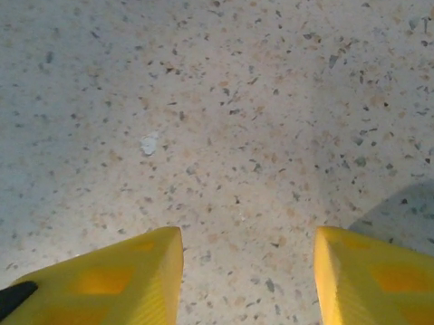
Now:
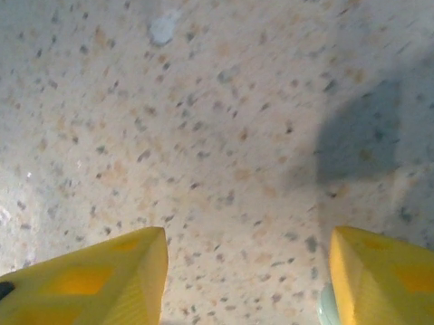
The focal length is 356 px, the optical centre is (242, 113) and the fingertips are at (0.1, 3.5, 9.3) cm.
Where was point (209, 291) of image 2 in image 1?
out of view
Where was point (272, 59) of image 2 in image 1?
[217, 154]
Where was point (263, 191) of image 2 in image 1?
[229, 248]
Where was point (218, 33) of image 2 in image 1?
[182, 142]
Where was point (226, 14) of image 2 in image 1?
[184, 130]
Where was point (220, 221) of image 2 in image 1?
[204, 275]
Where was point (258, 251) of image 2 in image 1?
[234, 295]
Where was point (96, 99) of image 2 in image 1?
[114, 196]
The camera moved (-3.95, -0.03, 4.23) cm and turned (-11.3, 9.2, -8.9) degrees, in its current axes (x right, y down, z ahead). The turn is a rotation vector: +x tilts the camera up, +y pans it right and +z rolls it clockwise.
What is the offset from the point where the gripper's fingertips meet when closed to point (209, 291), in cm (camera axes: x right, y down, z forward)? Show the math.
Match in image 1: out of view, so can't triangulate
Estimated depth ≈ 11.0 cm
Right of the camera = (x − centre x) × depth / focal length = (209 − 242) × 11.0 / 356 = -1.0 cm
Down from the camera = (y − centre y) × depth / focal length = (291 − 113) × 11.0 / 356 = 5.5 cm
From the fingertips = (right, down, depth) − fingertips = (-1.0, 5.5, 11.0) − (0.1, 3.5, 9.3) = (-1.1, 2.0, 1.7) cm
Would closing now pinch that exact spot? no
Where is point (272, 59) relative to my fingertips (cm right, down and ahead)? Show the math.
Match in image 1: (217, 154)
Lens distortion: small
Corrected for the turn = (217, 154) rotated by (11.3, -9.2, 8.9) degrees = (158, 75)
Disparity in x = 158 − 272 = -114 px
Pixels from centre = 158 − 242 = -84 px
Depth = (focal length × move right − pixels from centre × move ahead) / disparity = (356 × (-3.95) − (-84) × 4.23) / (-114) = (-1406.2 − (-355.32)) / (-114) = -1050.88 / (-114) = 9.2 cm
Right of the camera = (x − centre x) × depth / focal length = (272 − 242) × 9.2 / 356 = 0.8 cm
Down from the camera = (y − centre y) × depth / focal length = (59 − 113) × 9.2 / 356 = -1.4 cm
From the fingertips = (right, down, depth) − fingertips = (0.8, -1.4, 9.2) − (0.1, 3.5, 9.3) = (0.7, -4.9, -0.1) cm
Would closing now pinch that exact spot? no
